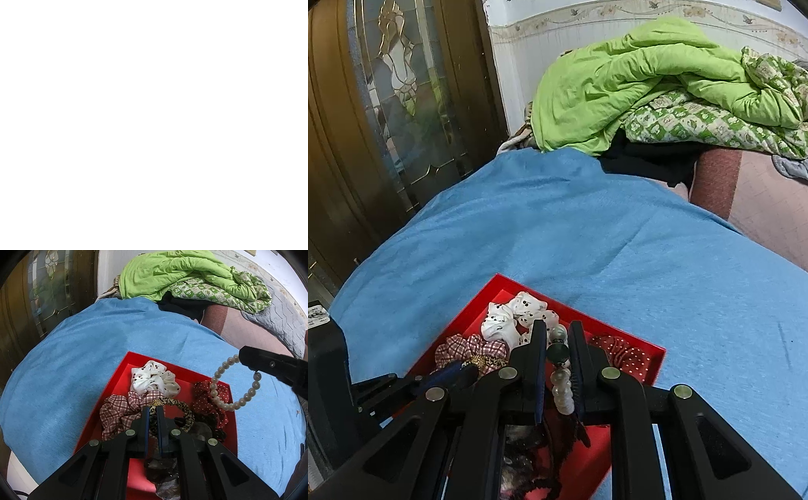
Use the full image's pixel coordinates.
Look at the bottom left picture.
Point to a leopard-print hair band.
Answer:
[183,409]

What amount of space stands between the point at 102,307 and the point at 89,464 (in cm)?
56.7

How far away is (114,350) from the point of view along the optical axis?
27.2cm

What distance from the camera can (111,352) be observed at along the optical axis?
0.267 metres

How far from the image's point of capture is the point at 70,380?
20.3cm

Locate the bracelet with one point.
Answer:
[231, 388]

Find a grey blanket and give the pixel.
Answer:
(285, 313)

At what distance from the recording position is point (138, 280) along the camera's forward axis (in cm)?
44.0

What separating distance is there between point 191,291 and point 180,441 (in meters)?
0.599

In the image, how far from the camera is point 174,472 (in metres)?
0.099

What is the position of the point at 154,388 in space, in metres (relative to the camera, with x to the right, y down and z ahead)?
(0.002, 0.015, 0.174)

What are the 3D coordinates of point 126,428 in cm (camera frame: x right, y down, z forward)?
(-3.3, 6.0, 13.2)

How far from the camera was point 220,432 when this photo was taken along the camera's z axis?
0.152m

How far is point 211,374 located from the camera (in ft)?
0.948

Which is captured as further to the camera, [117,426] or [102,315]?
[102,315]

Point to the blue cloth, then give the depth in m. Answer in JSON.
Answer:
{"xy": [73, 358], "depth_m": 0.240}

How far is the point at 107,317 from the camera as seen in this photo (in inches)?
14.52

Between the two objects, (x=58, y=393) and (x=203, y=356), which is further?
(x=203, y=356)

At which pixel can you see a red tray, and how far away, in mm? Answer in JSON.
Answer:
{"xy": [123, 373], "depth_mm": 233}

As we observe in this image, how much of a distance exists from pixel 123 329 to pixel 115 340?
0.065 meters

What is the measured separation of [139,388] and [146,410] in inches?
2.74

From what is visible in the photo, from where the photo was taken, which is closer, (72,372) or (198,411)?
(198,411)
